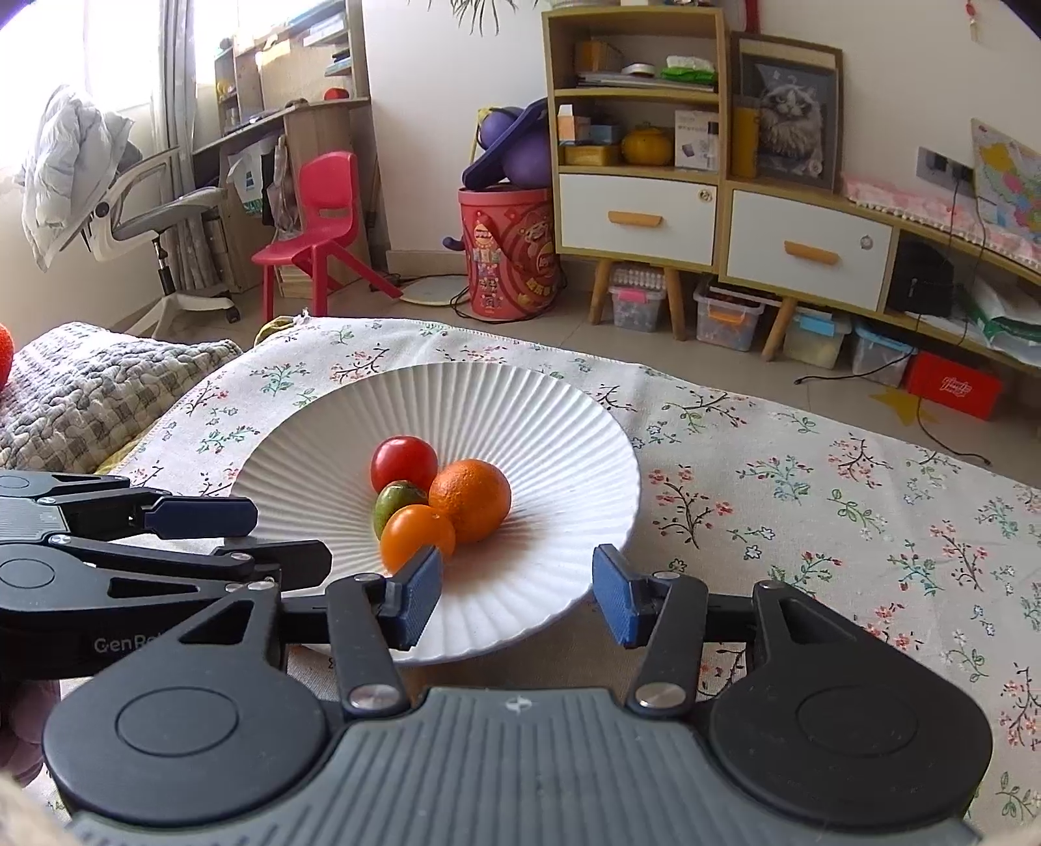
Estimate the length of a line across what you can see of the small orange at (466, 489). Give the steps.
True span ≈ 3.9 cm
Endpoints: (447, 465), (497, 529)
Span in pixels = √((497 - 447)² + (529 - 465)²) = 81 px
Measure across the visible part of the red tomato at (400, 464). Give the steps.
True span ≈ 3.6 cm
Endpoints: (371, 464), (437, 464)
Span in pixels = 437 - 371 = 66 px
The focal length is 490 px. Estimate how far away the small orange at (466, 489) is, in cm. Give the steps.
Distance from the camera = focal length · true span / span in pixels = 490 · 3.9 / 81 = 23.6 cm
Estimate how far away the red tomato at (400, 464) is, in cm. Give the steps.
Distance from the camera = focal length · true span / span in pixels = 490 · 3.6 / 66 = 26.7 cm
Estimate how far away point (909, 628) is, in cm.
17.6
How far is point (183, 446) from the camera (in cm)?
32.2
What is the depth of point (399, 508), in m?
0.226
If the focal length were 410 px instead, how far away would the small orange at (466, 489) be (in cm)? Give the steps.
Distance from the camera = focal length · true span / span in pixels = 410 · 3.9 / 81 = 19.7 cm
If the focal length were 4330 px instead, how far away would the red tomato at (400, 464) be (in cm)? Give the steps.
Distance from the camera = focal length · true span / span in pixels = 4330 · 3.6 / 66 = 236.2 cm
